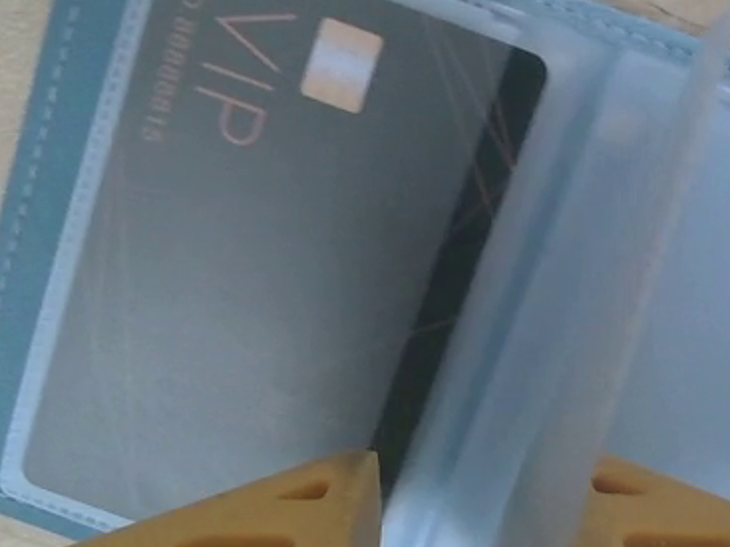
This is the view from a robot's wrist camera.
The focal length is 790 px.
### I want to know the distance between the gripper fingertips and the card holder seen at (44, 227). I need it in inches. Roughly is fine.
Distance is 3 in.

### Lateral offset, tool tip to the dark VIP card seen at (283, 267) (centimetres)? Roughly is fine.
About 3 cm to the left, I think.

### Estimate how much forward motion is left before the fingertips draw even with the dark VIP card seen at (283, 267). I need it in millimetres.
30 mm from the fingertips.

